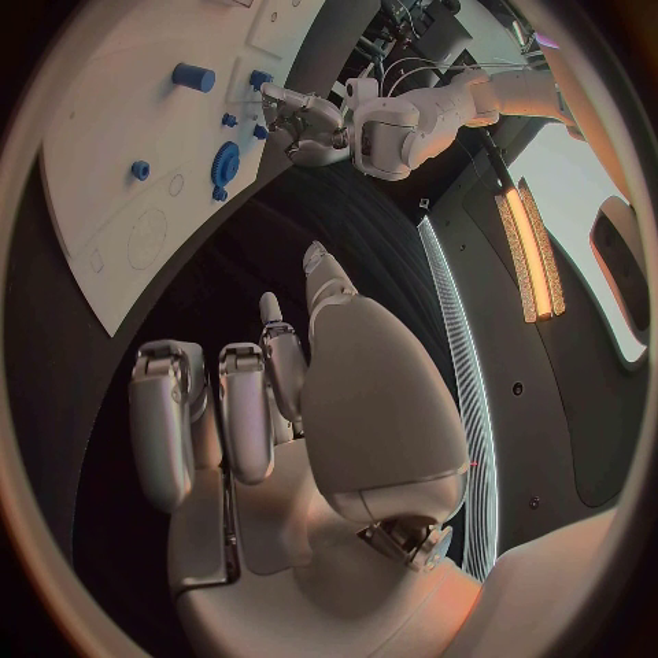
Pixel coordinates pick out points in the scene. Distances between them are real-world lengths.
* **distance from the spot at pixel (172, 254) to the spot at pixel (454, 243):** 2.69 metres
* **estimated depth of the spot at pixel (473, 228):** 1.71 metres
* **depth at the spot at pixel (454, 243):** 1.94 metres
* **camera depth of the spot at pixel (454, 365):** 1.37 metres
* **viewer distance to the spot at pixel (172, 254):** 0.20 metres
